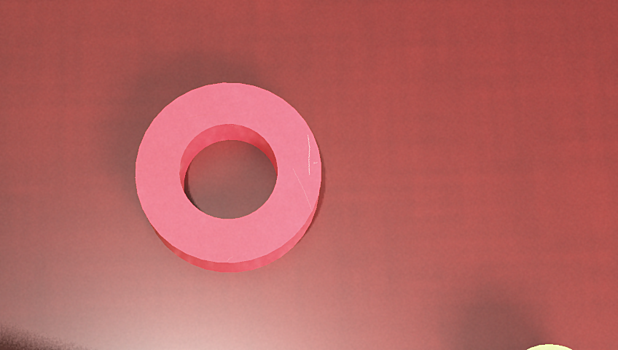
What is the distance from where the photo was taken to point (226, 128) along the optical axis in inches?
15.38

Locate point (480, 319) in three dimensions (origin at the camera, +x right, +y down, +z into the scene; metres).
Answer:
(0.057, 0.048, 0.391)

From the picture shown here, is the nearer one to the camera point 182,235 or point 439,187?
point 182,235

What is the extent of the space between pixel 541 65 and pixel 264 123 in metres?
0.10

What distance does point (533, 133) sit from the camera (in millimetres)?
407

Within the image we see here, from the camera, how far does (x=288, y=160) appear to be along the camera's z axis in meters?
0.38

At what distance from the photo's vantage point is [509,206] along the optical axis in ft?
1.31

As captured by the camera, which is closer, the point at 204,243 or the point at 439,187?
the point at 204,243

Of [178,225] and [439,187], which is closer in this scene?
[178,225]

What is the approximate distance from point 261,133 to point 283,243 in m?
0.04

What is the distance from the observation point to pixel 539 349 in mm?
357

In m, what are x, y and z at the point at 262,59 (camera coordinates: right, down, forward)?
(-0.016, -0.041, 0.411)

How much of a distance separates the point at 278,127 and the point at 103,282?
0.08m

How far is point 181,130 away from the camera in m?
0.38

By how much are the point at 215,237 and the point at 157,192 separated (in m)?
0.02

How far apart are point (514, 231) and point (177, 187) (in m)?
0.12

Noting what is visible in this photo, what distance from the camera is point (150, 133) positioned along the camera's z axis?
1.259 ft

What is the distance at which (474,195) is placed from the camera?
15.80 inches

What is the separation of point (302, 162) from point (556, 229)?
0.09 meters

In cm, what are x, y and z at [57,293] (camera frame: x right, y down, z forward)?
(-8.3, 3.9, 38.9)

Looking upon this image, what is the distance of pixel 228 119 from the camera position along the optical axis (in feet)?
1.26
